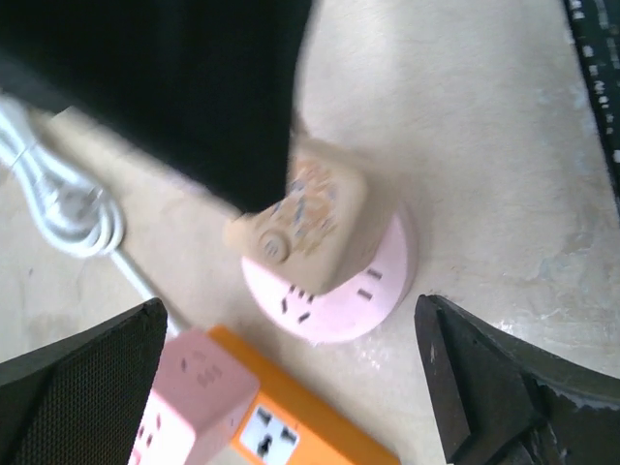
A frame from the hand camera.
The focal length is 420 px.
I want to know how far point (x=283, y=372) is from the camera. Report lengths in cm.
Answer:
28.4
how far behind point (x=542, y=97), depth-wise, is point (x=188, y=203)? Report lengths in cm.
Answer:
9.8
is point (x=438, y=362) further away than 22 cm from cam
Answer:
Nope.
